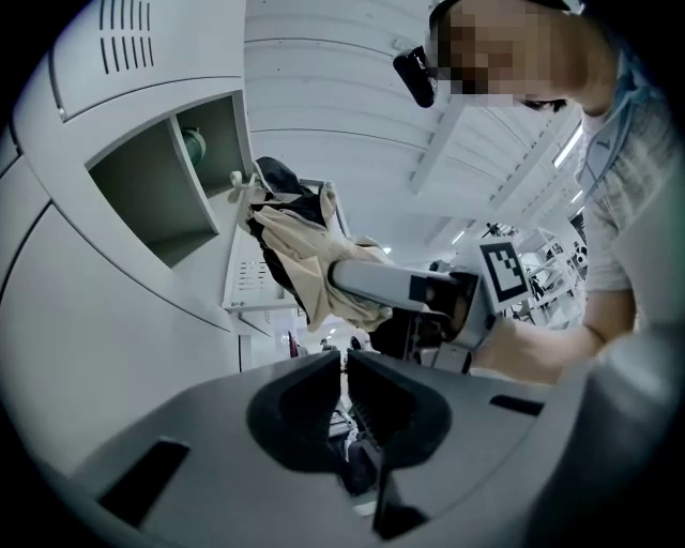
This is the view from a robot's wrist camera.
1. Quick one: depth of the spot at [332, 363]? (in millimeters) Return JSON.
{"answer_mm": 91}
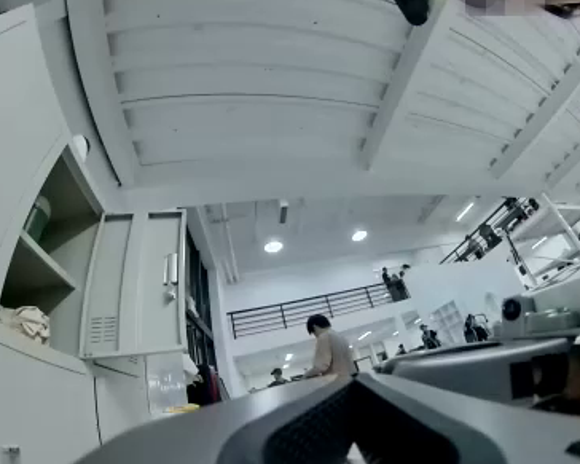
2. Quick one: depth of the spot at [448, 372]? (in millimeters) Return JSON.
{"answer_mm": 74}
